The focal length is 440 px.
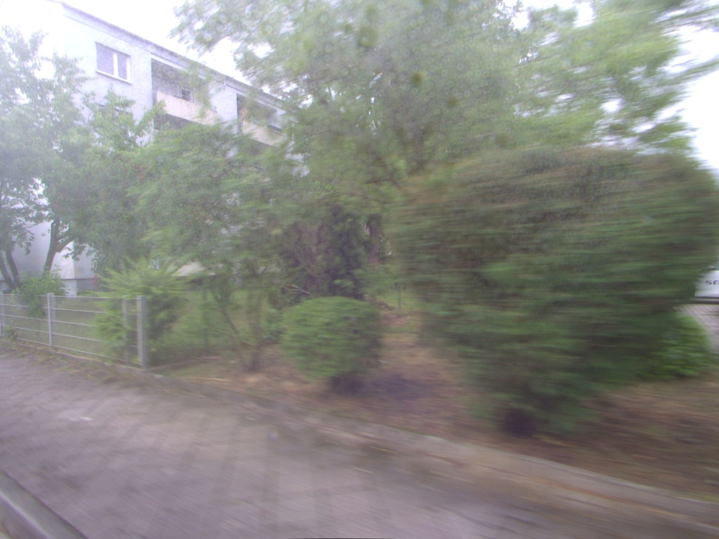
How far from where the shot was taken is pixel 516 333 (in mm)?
2587

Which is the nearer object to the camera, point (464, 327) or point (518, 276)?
point (518, 276)

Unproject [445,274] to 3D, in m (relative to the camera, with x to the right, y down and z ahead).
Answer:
(0.56, 0.03, 2.95)

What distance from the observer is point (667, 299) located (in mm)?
2325

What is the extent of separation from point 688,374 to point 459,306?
3.71m

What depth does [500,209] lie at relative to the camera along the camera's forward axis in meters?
2.54

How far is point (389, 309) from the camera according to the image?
12011 mm

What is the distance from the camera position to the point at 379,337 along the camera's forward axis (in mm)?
4264

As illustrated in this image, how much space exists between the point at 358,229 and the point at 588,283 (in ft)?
21.9

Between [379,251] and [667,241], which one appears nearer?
[667,241]

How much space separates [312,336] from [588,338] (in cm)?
233

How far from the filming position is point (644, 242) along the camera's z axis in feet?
7.56

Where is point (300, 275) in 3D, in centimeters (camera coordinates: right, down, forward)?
(-109, 10, 804)

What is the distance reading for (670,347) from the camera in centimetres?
271

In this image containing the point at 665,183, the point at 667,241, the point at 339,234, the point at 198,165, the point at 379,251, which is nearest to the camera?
the point at 667,241

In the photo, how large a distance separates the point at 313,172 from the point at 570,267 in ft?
13.1

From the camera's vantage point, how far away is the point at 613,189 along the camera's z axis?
7.97 feet

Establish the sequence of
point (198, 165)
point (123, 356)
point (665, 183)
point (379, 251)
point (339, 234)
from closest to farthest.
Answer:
point (665, 183)
point (198, 165)
point (123, 356)
point (339, 234)
point (379, 251)

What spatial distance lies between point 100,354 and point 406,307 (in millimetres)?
8002

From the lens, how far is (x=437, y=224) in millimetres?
2828

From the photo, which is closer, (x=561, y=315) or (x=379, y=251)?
(x=561, y=315)

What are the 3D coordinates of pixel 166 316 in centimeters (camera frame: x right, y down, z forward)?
(-255, 60, 571)

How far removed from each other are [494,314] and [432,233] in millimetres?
770
